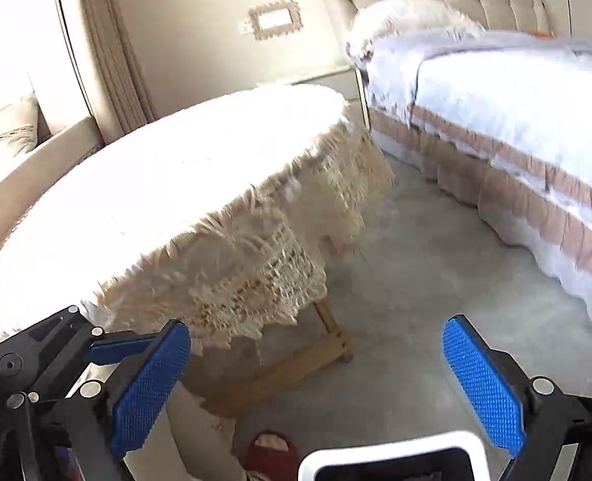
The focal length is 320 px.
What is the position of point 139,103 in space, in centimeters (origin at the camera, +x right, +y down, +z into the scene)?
(-74.6, -63.2, 124.7)

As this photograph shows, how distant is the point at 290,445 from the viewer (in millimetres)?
539

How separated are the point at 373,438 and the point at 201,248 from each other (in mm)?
528

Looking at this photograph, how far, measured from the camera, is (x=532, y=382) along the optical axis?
0.063m

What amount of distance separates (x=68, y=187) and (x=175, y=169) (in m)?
0.377

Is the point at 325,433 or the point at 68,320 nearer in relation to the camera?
the point at 68,320

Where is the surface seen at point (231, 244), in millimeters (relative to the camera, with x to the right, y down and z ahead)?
(-54, 3, 259)

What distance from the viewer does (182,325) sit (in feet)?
0.356

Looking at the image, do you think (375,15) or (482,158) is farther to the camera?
(375,15)

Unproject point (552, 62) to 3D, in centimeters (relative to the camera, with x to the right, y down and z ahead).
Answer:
(89.5, -63.2, 69.4)

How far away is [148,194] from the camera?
0.335 meters

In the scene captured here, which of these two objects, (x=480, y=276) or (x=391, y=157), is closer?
(x=480, y=276)

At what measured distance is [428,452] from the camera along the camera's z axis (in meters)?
0.263

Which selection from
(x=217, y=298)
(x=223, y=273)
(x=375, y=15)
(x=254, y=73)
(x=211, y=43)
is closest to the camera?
(x=223, y=273)

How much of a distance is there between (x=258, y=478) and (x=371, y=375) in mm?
335

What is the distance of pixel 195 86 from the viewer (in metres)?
1.480

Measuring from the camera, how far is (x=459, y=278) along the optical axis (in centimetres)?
77.6

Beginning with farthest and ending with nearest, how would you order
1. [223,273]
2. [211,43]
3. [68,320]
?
[211,43], [223,273], [68,320]

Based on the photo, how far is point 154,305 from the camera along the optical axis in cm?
27.1

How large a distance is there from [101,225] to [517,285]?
90.5cm

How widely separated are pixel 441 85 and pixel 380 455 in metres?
0.992

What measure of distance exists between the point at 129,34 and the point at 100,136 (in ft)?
2.037

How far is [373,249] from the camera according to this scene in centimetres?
97.1
